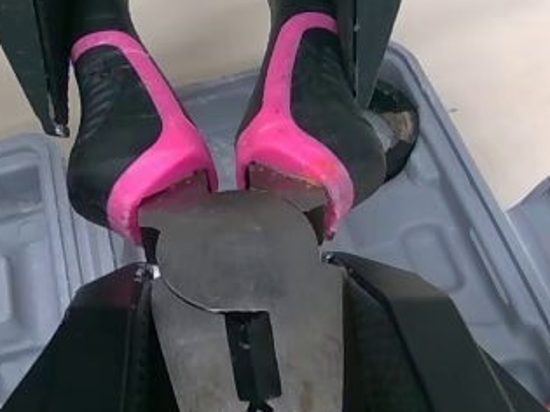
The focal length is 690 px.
How far are the spot at pixel (425, 327) and the spot at pixel (98, 168) from each other (centimeters)? Tell me briefly. -> ~5.7 centimetres
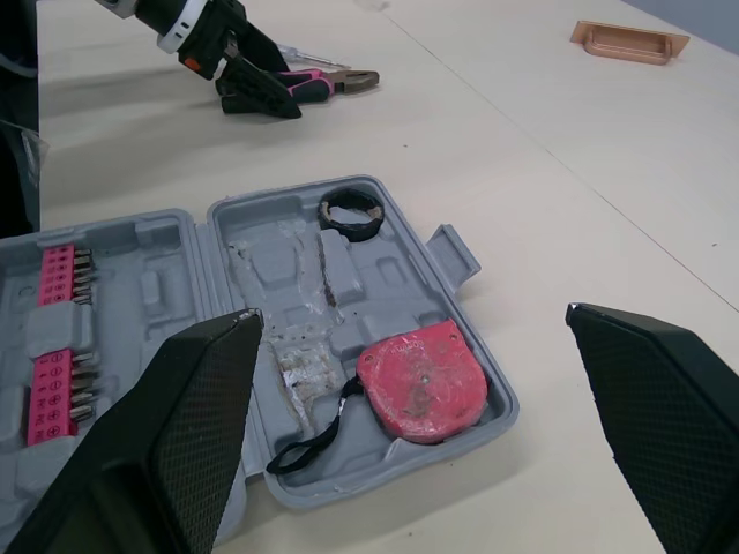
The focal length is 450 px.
How far are the spot at pixel (290, 148) and the spot at pixel (673, 523) from each other (centimeters)? Tell me briefly. -> ~36.2 centimetres
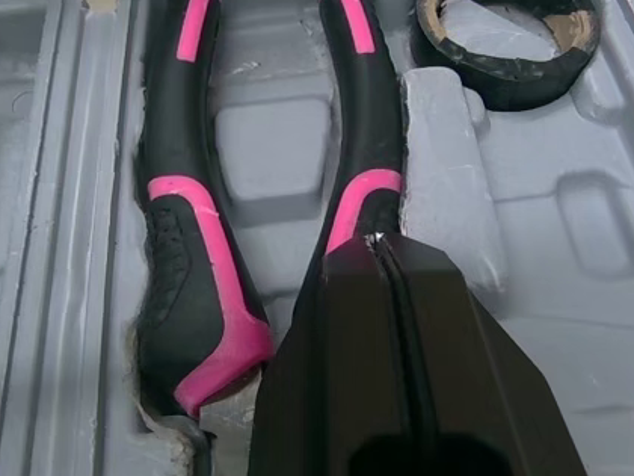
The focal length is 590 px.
How far are the spot at pixel (589, 393) and the spot at pixel (85, 449) from each other (centimeters)? Tell me briefly. -> ~8.5 centimetres
